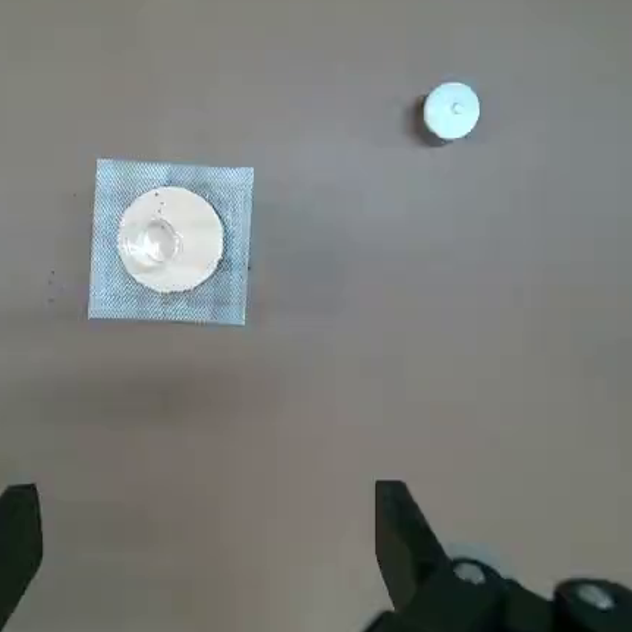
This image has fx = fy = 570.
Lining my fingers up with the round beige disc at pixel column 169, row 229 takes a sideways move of 0.051 metres to the left.
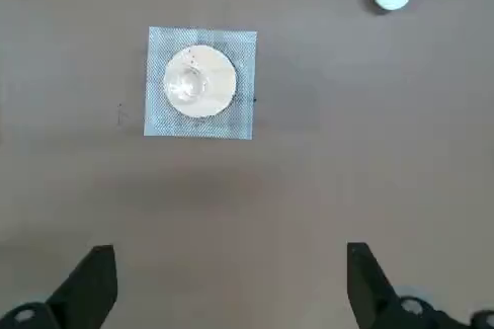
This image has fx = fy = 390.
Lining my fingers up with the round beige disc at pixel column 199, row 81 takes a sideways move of 0.057 metres to the left.
